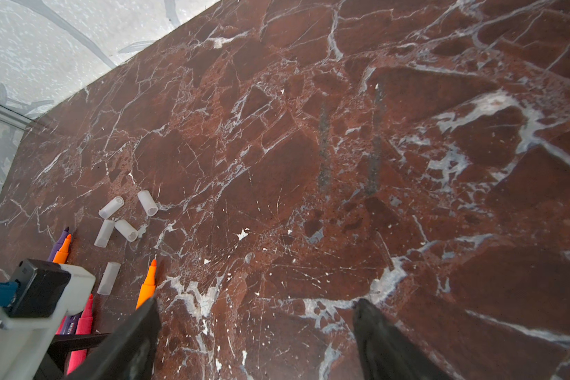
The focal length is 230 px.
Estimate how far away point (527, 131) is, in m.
0.17
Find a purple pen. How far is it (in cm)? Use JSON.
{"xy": [65, 233], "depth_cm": 38.4}
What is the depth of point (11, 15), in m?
0.46
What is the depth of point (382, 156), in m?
0.21
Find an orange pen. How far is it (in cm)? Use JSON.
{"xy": [148, 289], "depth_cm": 26.7}
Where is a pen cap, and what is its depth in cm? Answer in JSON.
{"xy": [113, 206], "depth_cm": 34.7}
